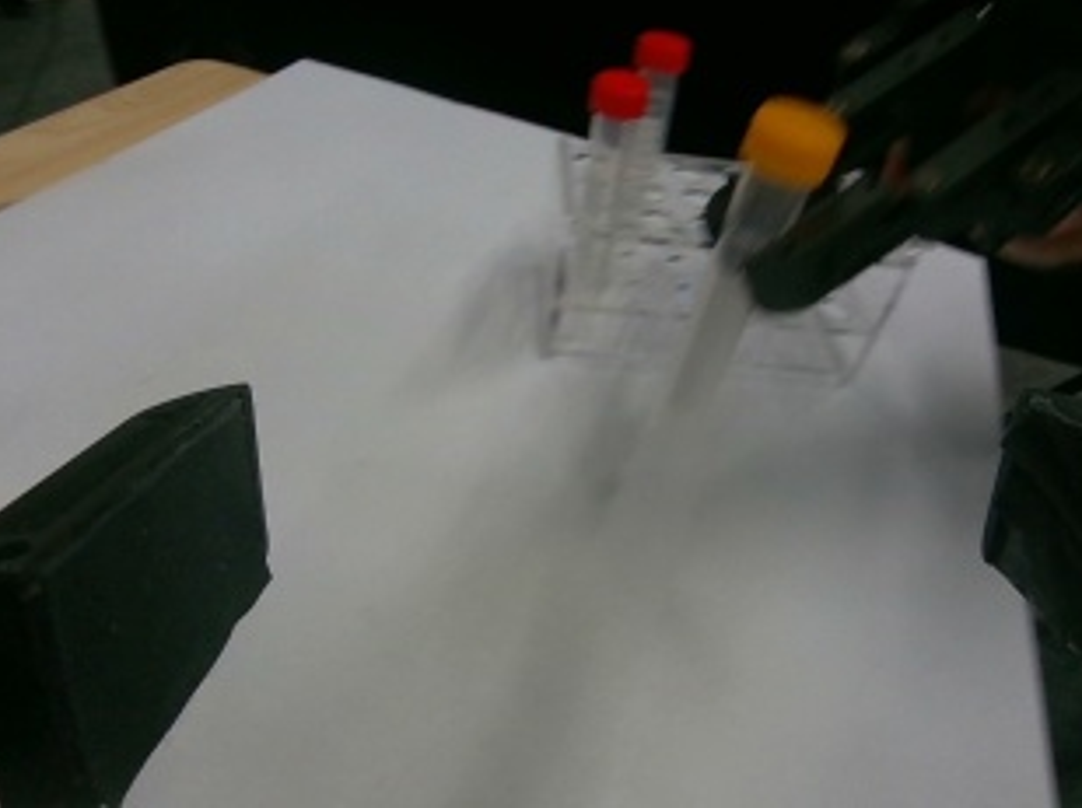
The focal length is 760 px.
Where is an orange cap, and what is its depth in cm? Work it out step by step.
Location: (796, 134)
Edges: (752, 126), (834, 157)
Apparent size = sqrt((834 - 752)^2 + (157 - 126)^2) = 88 px
Real size: about 2.0 cm
Depth = focal length * real size / apparent size = 760 * 2.0 / 88 = 17.3 cm
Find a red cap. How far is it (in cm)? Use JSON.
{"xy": [663, 47], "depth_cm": 32.0}
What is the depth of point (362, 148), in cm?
48.1
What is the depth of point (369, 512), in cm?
27.8
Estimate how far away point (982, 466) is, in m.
0.341
